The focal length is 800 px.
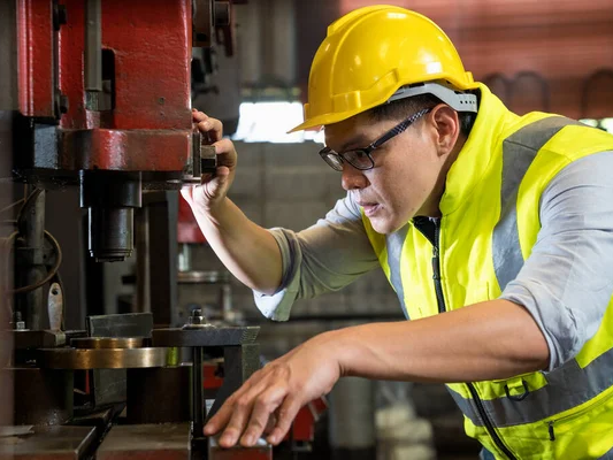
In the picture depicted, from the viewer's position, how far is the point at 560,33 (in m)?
5.54

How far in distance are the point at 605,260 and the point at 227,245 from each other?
885 mm

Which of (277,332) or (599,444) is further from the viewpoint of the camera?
(277,332)

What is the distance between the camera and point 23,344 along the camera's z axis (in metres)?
1.35

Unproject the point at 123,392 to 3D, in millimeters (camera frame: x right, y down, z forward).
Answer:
(-343, 305, 1501)

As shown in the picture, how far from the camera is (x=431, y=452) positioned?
5049 millimetres

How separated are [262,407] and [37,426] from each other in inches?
15.6

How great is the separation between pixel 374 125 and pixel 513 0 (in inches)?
176

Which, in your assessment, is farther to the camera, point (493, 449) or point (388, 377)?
point (493, 449)

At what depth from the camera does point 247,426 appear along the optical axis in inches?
38.2

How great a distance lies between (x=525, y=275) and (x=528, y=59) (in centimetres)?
474

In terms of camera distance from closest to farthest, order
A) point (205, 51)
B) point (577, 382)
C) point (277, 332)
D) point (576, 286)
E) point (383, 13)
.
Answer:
point (576, 286)
point (577, 382)
point (383, 13)
point (205, 51)
point (277, 332)

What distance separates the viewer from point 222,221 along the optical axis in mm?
1788

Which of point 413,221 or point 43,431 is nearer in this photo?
point 43,431

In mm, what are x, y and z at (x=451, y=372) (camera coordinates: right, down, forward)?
(195, 191, 1072)

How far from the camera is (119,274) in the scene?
3.50 m

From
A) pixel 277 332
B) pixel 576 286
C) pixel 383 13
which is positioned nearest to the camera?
pixel 576 286

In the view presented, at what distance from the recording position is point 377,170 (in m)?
1.55

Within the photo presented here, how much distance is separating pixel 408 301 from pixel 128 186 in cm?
79

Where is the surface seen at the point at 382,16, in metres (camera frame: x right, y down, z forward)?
(0.15, -0.43, 1.62)

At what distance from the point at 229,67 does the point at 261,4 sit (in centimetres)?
167

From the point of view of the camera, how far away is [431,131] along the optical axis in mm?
1562

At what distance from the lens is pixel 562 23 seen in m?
5.54
